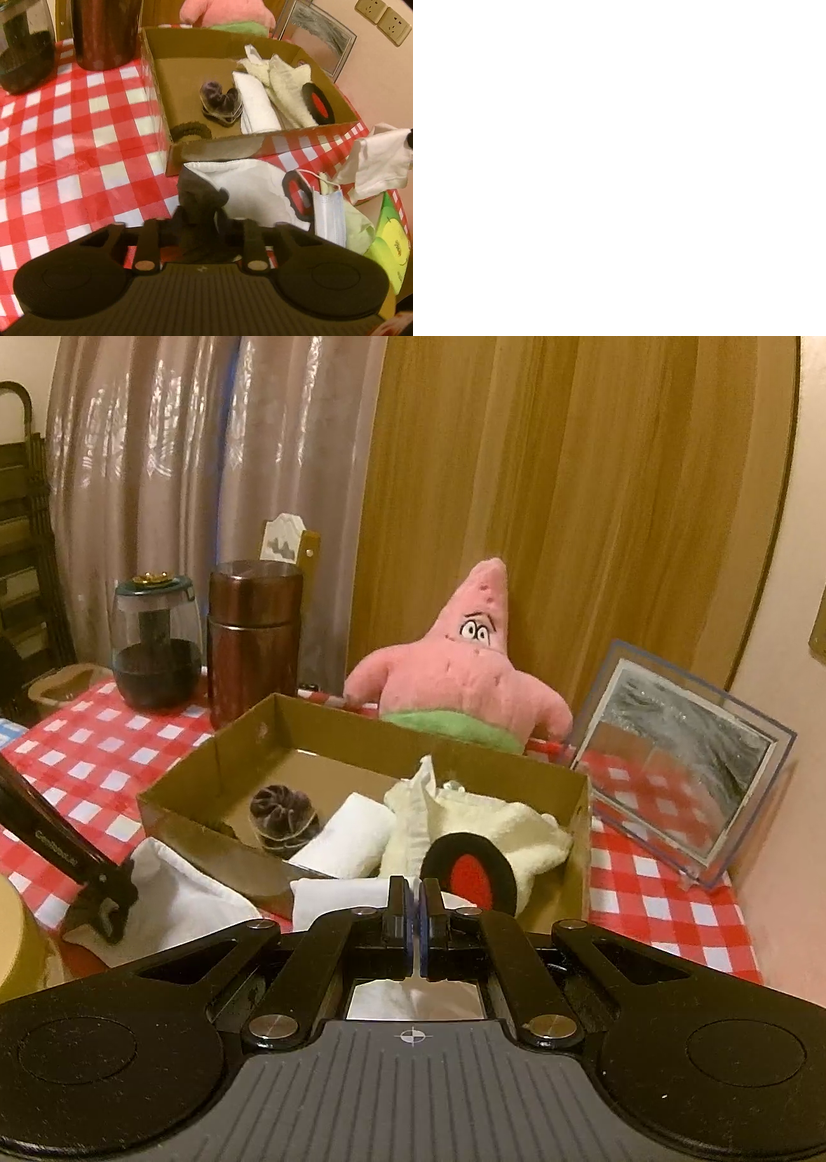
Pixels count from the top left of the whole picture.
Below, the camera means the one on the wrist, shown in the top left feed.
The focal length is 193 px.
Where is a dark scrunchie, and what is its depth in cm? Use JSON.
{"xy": [222, 103], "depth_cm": 22.2}
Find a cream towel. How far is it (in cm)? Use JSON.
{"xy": [286, 85], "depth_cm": 25.3}
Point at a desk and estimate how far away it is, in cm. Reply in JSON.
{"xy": [72, 124], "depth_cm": 19.8}
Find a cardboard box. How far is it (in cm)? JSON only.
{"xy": [331, 87], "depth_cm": 29.0}
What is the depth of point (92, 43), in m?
0.206
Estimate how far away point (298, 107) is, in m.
0.252
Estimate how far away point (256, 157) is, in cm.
23.6
